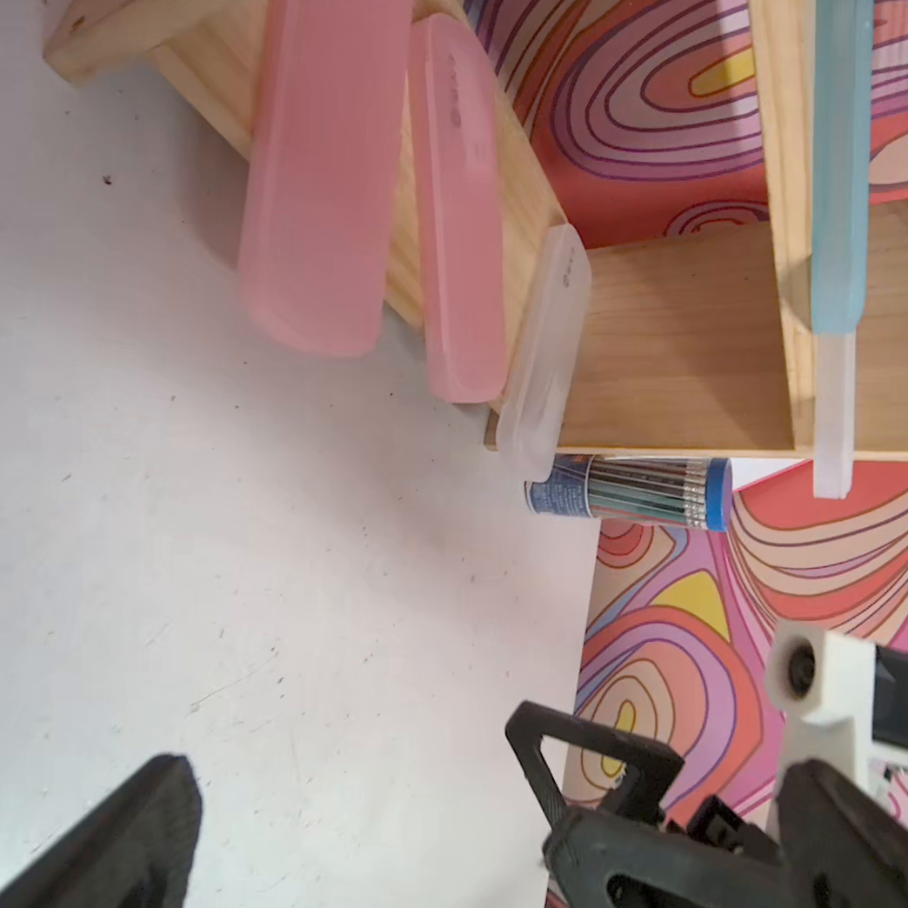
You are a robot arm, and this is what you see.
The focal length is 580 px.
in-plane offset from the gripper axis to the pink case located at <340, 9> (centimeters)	7.6 to the left, 14.2 up
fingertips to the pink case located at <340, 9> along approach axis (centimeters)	27.0
